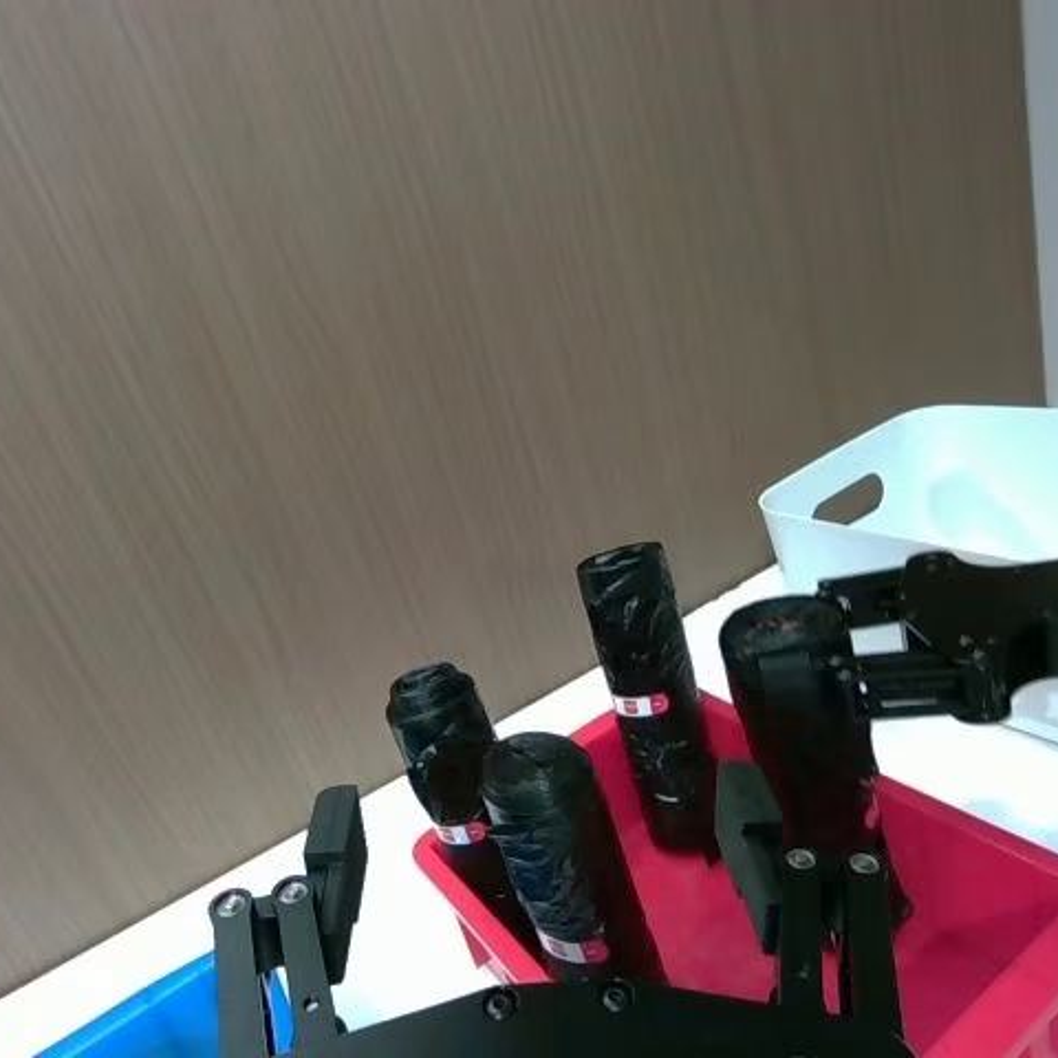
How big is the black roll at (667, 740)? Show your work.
Real size ≈ 15.8 cm
Edge pixels: (616, 550), (697, 848)
Size in pixels = sqrt((697 - 616)^2 + (848 - 550)^2) = 309 px
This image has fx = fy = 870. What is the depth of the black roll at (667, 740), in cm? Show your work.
Depth = focal length * real size / size in pixels = 870 * 15.8 / 309 = 44.5 cm
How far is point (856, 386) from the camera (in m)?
0.75
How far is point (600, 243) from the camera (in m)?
0.61
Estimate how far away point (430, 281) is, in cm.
56.1
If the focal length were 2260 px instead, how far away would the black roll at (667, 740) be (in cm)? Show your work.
Depth = focal length * real size / size in pixels = 2260 * 15.8 / 309 = 115.6 cm
